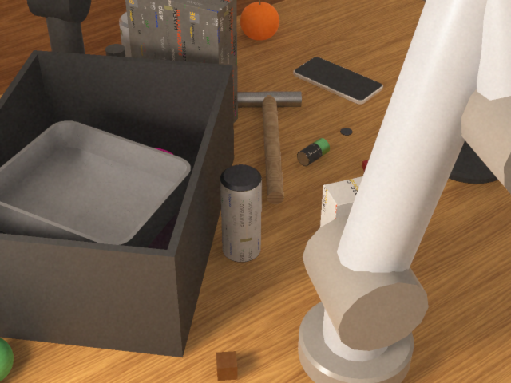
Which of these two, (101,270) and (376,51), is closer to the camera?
(101,270)

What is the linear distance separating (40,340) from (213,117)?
35.8cm

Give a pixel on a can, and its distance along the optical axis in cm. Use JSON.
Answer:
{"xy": [241, 212], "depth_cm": 103.1}

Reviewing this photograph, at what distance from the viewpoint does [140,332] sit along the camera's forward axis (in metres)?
0.95

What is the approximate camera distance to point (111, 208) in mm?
1028

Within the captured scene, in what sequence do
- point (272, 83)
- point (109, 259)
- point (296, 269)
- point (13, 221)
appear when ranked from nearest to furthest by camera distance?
point (109, 259)
point (13, 221)
point (296, 269)
point (272, 83)

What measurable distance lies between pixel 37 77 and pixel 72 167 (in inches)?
7.47

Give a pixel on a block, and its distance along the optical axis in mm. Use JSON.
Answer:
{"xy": [227, 365], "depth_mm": 931}

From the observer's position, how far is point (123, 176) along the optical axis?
1.08 meters

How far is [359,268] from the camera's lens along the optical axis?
0.84 metres

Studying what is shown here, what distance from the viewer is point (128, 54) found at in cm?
139.4

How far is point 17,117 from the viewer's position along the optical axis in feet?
3.72

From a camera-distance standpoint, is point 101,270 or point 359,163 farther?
point 359,163

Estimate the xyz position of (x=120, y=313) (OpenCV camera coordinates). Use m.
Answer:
(-0.157, 0.142, 0.932)

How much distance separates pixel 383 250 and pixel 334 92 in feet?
2.11

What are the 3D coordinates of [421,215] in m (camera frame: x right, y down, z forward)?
(0.164, 0.024, 0.795)

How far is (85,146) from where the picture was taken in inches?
43.80

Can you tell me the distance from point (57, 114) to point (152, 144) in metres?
0.15

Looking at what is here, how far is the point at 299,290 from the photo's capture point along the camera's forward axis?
1.05 metres
